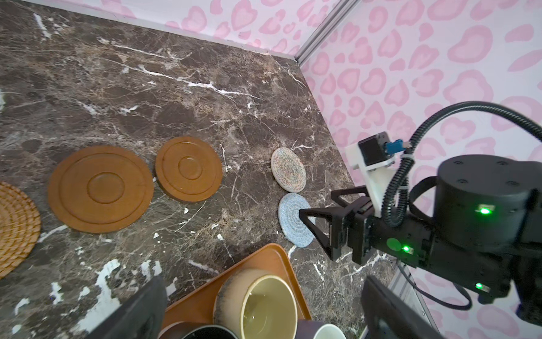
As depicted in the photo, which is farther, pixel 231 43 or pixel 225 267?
pixel 231 43

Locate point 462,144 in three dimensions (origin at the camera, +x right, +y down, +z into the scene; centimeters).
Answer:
(47.4, -5.7, 53.1)

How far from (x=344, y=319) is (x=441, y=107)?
0.53 m

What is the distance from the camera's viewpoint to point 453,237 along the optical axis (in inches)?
7.53

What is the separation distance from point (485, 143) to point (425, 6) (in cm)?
34.1

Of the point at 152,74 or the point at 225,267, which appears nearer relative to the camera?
the point at 225,267

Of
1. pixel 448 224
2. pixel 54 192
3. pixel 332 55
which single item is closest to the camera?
pixel 448 224

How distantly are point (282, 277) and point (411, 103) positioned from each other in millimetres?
550

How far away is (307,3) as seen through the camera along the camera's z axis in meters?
0.57

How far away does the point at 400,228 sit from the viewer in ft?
0.79

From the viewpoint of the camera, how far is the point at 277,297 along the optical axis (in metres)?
0.28

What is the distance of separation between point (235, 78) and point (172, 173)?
11.26 inches

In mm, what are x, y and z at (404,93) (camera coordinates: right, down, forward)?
(371, -198, 588)

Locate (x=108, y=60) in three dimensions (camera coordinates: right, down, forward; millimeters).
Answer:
(-268, -168, 326)

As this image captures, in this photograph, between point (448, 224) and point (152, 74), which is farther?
point (152, 74)

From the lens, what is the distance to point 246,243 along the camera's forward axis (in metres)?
0.36

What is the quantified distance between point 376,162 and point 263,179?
0.777 feet

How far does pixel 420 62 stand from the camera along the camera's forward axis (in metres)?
0.55

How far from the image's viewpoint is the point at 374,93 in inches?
25.24

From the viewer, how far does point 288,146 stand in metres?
0.52

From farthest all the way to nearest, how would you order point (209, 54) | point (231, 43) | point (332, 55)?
point (332, 55) > point (231, 43) > point (209, 54)

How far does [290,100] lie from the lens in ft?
1.99

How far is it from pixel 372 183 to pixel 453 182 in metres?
0.08
